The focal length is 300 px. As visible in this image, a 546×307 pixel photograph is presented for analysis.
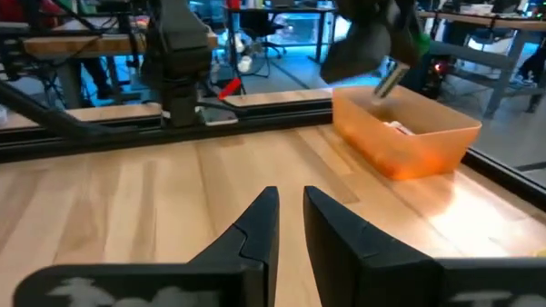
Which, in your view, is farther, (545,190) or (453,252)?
(545,190)

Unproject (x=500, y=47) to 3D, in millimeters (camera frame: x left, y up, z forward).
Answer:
(-2176, 1014, 2841)

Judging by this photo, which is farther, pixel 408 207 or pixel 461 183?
pixel 461 183

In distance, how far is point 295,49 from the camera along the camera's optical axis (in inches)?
171.85

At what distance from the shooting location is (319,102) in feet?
1.802

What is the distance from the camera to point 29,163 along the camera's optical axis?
14.93 inches

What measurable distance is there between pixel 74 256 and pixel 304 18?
14.779ft

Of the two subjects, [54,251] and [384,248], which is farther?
[54,251]

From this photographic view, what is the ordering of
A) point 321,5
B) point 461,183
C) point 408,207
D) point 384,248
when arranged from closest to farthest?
point 384,248, point 408,207, point 461,183, point 321,5

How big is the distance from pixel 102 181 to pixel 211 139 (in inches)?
6.35

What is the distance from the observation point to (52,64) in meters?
1.213

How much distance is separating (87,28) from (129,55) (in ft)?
0.806

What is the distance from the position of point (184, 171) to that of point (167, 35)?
0.172 m

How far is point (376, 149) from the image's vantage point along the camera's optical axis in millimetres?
386

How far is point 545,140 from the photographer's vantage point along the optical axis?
2359mm

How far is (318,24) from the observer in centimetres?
434.7

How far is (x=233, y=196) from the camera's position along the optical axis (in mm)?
335

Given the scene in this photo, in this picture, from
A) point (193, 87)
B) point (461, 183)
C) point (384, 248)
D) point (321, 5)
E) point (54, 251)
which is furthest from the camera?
point (321, 5)

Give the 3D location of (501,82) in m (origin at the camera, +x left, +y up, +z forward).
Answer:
(-1.999, 0.623, 2.591)

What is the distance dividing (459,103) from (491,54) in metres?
0.515

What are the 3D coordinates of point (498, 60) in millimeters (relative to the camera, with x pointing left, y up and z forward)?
(-1953, 808, 2571)

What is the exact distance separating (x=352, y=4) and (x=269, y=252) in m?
0.248

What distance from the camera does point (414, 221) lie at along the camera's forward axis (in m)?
0.308
